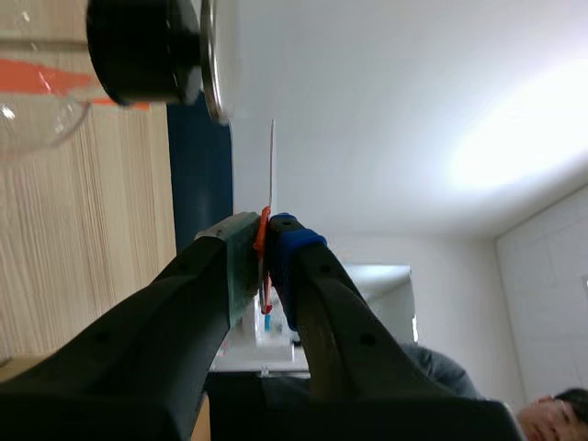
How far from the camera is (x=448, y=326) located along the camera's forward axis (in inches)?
110.23

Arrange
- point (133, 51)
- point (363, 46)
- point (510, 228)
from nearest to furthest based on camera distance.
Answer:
point (133, 51)
point (363, 46)
point (510, 228)

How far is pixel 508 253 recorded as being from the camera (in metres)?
2.842

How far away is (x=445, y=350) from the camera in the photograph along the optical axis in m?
2.743

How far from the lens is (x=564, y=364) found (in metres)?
2.287

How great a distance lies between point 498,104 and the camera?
1.532 metres

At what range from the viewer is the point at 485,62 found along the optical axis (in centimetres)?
133.0

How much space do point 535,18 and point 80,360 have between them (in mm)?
1533

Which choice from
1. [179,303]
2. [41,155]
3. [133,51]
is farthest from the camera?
[41,155]

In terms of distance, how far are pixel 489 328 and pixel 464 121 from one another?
6.152ft

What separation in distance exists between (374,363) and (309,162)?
1.953 m

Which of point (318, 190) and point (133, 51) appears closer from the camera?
point (133, 51)

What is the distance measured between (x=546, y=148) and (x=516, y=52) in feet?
2.459

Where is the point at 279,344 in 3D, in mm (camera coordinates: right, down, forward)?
(-146, 933, 2669)

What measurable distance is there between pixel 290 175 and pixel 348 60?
2.881ft

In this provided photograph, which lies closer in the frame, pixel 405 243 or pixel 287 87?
pixel 287 87

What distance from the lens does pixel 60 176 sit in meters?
0.272

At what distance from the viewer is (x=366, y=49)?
1.281 m

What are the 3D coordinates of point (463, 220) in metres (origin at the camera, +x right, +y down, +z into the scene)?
(1.236, 0.018, 2.696)

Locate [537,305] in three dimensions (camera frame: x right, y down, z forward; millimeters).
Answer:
(1692, 617, 2518)

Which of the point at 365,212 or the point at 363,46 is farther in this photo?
the point at 365,212

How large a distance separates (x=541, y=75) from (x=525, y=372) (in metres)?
2.215

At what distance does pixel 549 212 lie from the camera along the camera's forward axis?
7.978 ft
